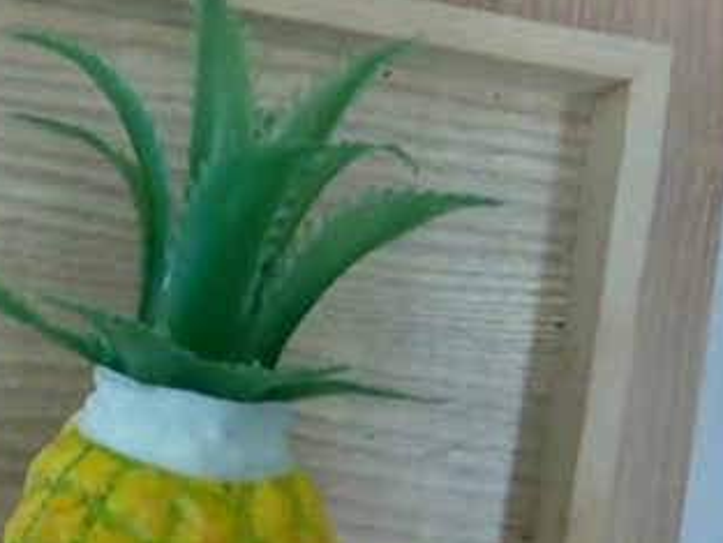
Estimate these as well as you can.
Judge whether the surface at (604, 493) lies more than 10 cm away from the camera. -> yes
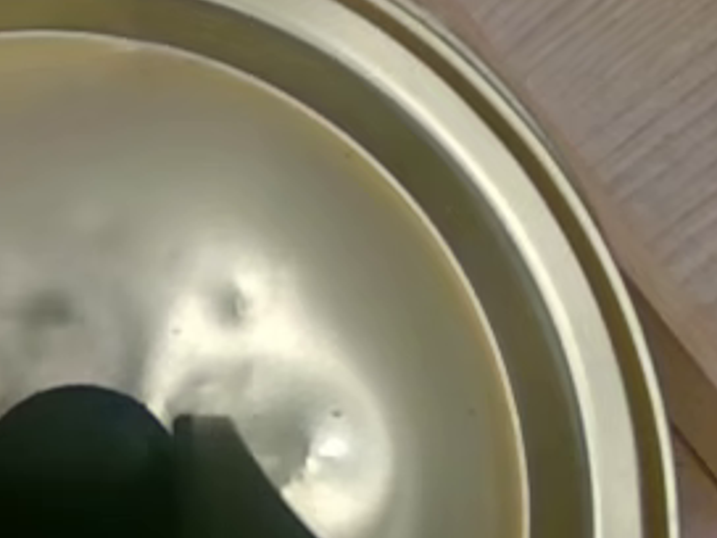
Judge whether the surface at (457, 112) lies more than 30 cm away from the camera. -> no
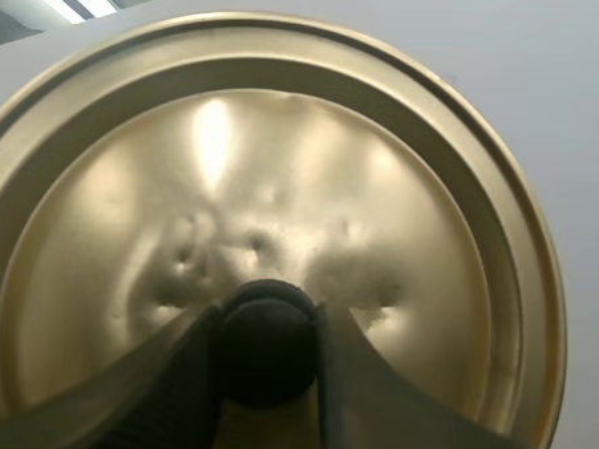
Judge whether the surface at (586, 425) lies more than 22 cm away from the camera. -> yes
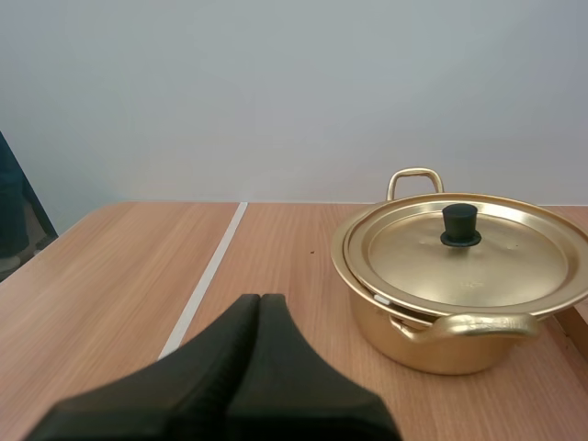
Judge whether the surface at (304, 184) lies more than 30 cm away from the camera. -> yes
